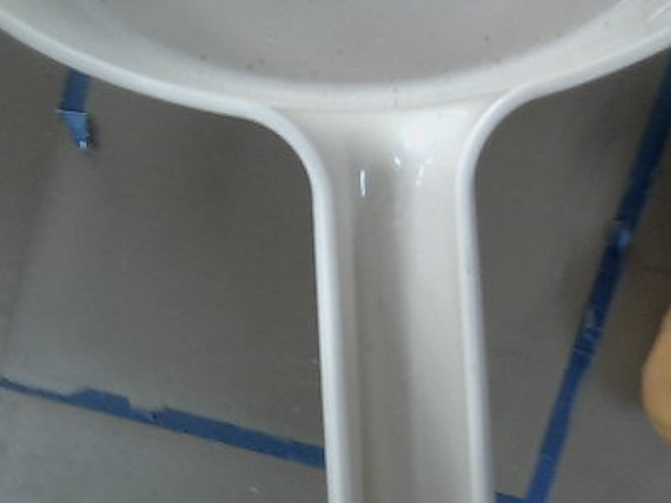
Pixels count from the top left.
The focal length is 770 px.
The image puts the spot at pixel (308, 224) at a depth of 35.0 centimetres.
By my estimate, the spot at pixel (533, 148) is 34.1 centimetres from the camera.
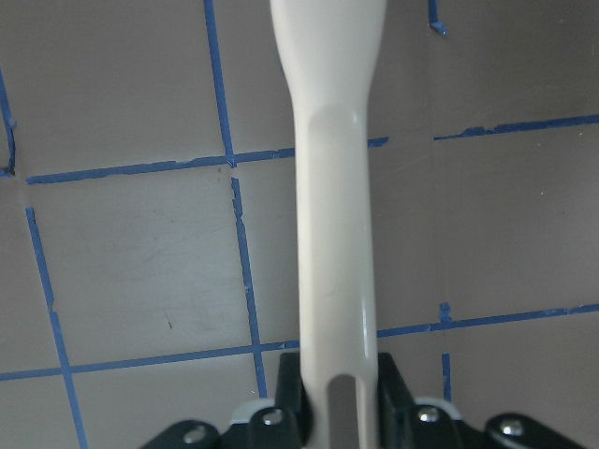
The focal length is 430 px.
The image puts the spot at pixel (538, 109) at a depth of 50.3 centimetres.
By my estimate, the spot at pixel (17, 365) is 53.7 centimetres from the camera.
